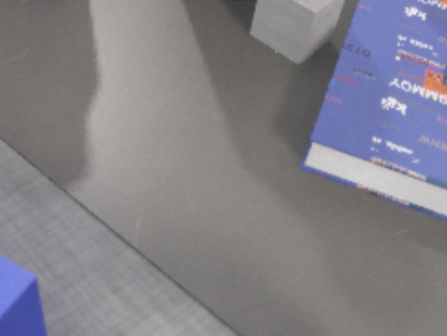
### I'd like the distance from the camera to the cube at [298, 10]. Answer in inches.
The depth is 10.2 inches.

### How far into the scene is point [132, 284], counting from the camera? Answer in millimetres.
About 189 millimetres from the camera.

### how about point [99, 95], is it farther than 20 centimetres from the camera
yes

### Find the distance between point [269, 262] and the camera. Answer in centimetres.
20.1 centimetres.

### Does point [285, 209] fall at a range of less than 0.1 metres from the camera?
no

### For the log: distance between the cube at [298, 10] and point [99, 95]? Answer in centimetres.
I get 8.9 centimetres.

